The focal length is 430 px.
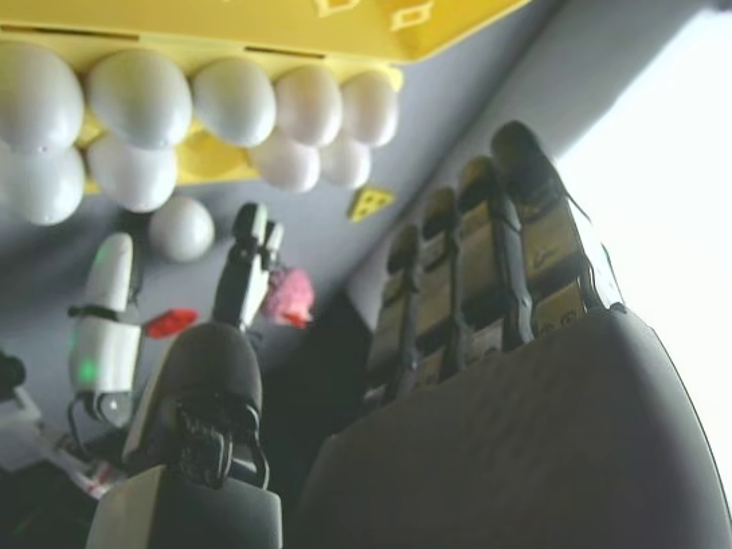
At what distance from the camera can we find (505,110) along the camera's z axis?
388mm

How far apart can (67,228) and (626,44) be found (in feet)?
1.274

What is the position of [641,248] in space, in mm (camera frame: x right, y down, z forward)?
(223, -21, 338)

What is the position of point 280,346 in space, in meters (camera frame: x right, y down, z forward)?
(-0.140, 0.120, 0.723)

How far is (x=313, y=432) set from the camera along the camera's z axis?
0.775 m

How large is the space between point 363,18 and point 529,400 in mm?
232

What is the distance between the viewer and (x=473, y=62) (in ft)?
1.118

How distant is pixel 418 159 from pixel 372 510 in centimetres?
38.7

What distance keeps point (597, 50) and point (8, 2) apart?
339mm

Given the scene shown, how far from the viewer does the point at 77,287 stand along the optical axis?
13.21 inches

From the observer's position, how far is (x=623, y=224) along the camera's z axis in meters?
0.340

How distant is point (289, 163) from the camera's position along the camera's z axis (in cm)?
26.0

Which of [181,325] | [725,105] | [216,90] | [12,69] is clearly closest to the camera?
[12,69]

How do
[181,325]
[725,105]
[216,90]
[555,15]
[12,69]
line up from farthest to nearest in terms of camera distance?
[181,325] > [555,15] > [725,105] > [216,90] > [12,69]

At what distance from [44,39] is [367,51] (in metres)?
0.142

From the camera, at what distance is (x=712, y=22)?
25.6 centimetres

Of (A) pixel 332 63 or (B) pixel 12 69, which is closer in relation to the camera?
(B) pixel 12 69

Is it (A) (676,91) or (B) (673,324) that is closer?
(A) (676,91)

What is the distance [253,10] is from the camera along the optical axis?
0.202 m

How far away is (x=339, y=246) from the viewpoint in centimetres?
51.1

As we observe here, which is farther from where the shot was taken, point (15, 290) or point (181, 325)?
point (181, 325)

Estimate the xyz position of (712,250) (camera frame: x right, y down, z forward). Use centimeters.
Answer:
(25.5, -1.8, 30.1)

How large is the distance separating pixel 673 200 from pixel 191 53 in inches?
12.73
